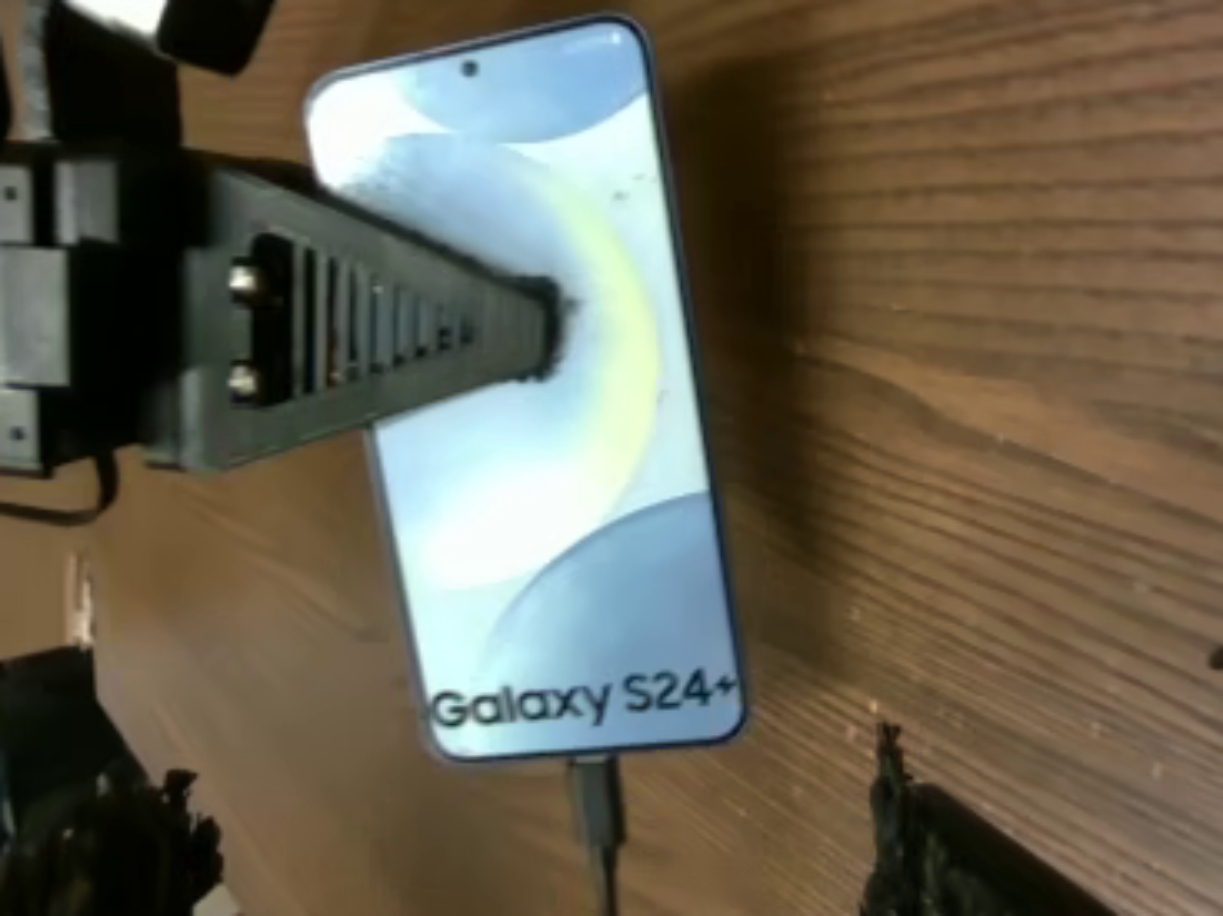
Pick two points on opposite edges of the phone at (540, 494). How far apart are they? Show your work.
Real span ≈ 15.5 cm
Endpoints: (472, 45), (579, 750)
Span in the image = sqrt((579 - 472)^2 + (750 - 45)^2) = 713 px
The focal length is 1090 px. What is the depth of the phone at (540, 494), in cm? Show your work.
Depth = focal length * real span / span in the image = 1090 * 15.5 / 713 = 23.7 cm
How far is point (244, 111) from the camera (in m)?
0.500
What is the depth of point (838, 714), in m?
0.267
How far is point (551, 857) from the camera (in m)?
0.375
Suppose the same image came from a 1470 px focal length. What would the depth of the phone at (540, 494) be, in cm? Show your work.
Depth = focal length * real span / span in the image = 1470 * 15.5 / 713 = 32.0 cm
